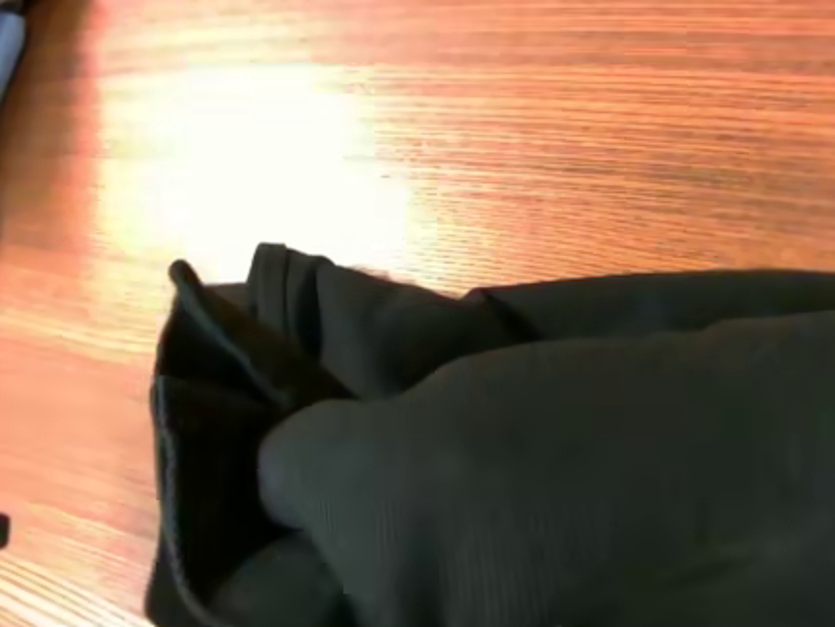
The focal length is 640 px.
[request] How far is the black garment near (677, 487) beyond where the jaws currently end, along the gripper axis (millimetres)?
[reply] Along the gripper's pointing direction, the black garment near (677, 487) lies ahead of the fingertips by 66 mm.
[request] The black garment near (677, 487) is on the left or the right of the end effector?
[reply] The black garment near (677, 487) is positioned to the gripper's right.
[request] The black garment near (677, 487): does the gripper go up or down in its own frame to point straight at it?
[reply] In the end effector's frame, pointing straight at the black garment near (677, 487) requires the gripper to move down.
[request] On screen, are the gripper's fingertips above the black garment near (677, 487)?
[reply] No.
